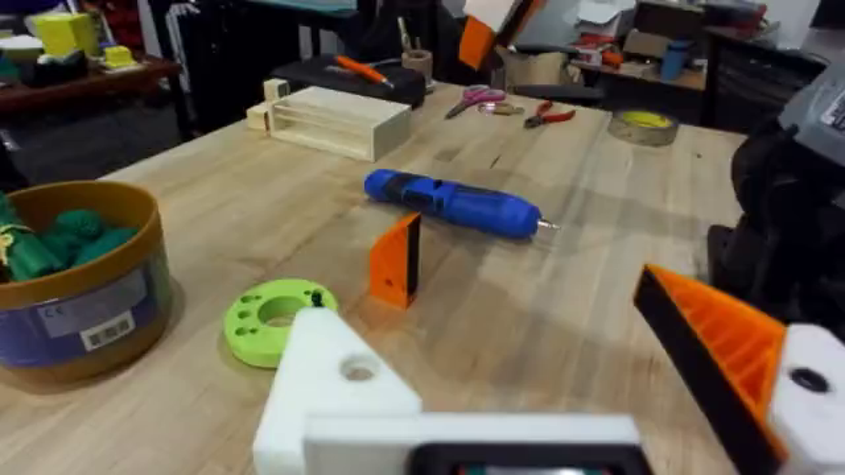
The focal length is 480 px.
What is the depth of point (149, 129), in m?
2.98
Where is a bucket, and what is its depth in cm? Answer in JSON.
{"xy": [81, 285], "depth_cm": 29.8}
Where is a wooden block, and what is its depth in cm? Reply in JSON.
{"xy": [330, 119], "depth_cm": 69.1}
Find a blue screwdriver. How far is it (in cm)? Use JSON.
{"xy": [453, 205], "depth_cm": 52.1}
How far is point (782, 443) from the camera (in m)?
0.10
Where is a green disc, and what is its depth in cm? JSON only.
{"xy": [275, 318], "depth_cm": 40.0}
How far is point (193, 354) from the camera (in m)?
0.37
